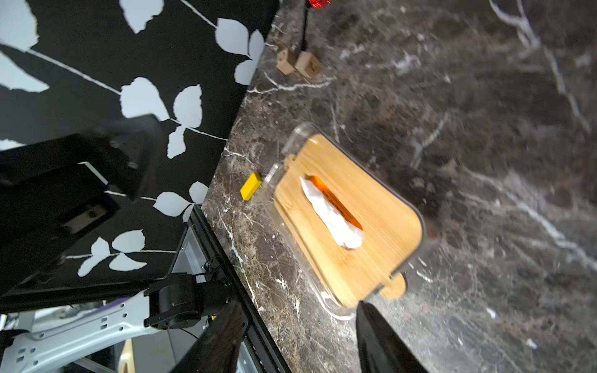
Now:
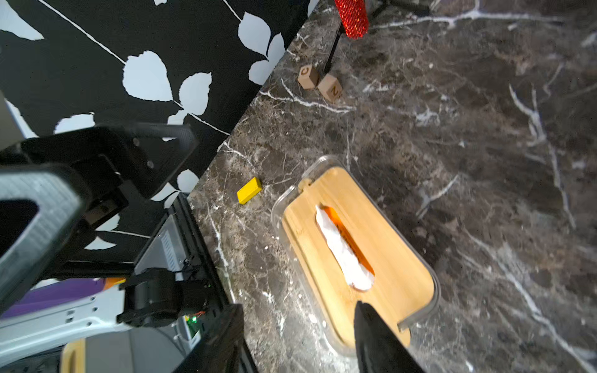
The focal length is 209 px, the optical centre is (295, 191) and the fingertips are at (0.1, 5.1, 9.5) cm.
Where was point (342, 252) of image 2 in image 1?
[327, 214]
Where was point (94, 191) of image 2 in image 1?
[74, 197]
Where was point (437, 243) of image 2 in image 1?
[436, 190]
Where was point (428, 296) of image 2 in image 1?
[417, 235]
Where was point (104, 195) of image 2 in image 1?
[88, 201]
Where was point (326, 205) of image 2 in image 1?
[311, 175]
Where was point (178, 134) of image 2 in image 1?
[142, 125]
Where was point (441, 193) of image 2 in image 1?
[433, 136]
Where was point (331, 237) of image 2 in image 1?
[316, 202]
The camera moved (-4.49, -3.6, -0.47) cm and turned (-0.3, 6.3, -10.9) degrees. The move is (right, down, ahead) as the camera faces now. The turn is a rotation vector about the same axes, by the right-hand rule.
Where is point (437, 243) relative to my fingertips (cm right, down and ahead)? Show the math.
Same point in image 1: (436, 190)
Lens distortion: small
Without the rotation = (436, 190) rotated by (0.3, -6.3, 10.9) degrees = (403, 212)
Shift in x = 403 − 437 = -34 px
Pixels from centre = 403 − 295 = 108 px
Depth = (focal length × move right − pixels from centre × move ahead) / shift = (209 × (-4.49) − 108 × (-0.47)) / (-34) = (-938.41 − (-50.76)) / (-34) = -887.65 / (-34) = 26.1 cm
Right of the camera ≈ 17.6 cm
Down from the camera ≈ 6.0 cm
Offset = (right, down, depth) − fingertips = (17.6, 6.0, 26.1) − (0.1, 5.1, 9.5) = (17.5, 0.9, 16.6) cm
If I closed now, would that point be between the fingertips? no
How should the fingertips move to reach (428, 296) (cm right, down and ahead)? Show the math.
Same point in image 1: (417, 235)
Lens distortion: small
Without the rotation = (417, 235) rotated by (0.3, -6.3, 10.9) degrees = (378, 251)
Shift in x = 378 − 428 = -50 px
Pixels from centre = 378 − 295 = 83 px
Depth = (focal length × move right − pixels from centre × move ahead) / shift = (209 × (-4.49) − 83 × (-0.47)) / (-50) = (-938.41 − (-39.01)) / (-50) = -899.4 / (-50) = 18.0 cm
Right of the camera ≈ 11.4 cm
Down from the camera ≈ 8.4 cm
Offset = (right, down, depth) − fingertips = (11.4, 8.4, 18.0) − (0.1, 5.1, 9.5) = (11.3, 3.3, 8.5) cm
If I closed now, would that point be between the fingertips? no
